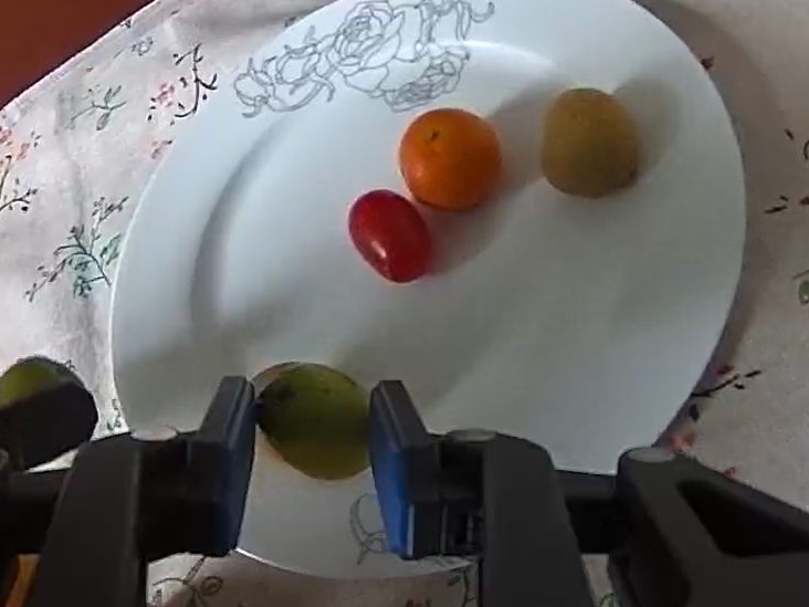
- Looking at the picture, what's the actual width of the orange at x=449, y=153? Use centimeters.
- 3 centimeters
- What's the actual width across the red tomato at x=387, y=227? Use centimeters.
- 2 centimeters
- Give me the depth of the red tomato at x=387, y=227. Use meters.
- 0.23 meters
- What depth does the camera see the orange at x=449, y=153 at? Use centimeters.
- 22 centimeters
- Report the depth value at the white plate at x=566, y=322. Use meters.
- 0.20 meters
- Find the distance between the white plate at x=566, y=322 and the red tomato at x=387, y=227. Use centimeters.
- 6 centimeters
